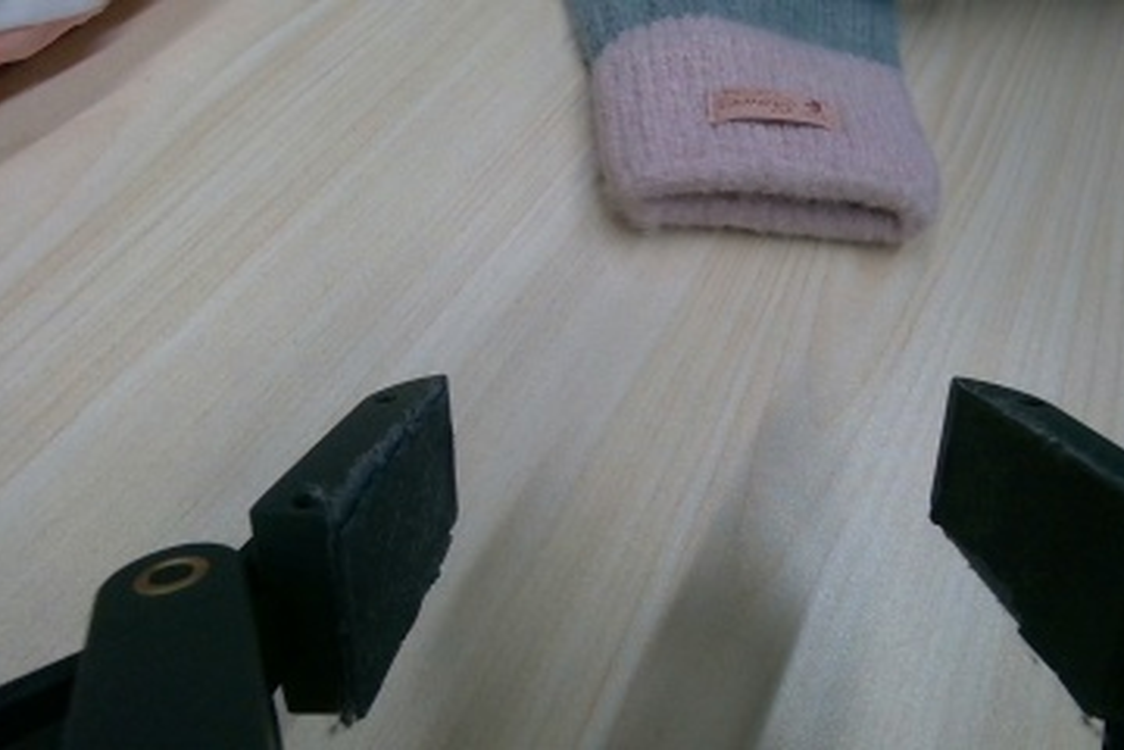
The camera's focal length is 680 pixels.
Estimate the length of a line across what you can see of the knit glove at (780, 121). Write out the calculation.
Actual size ≈ 8.2 cm
Edge pixels: (597, 121), (916, 121)
Size in the image = 916 - 597 = 319 px
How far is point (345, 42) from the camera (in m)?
0.173
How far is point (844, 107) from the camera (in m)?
0.169
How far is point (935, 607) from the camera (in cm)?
12.9
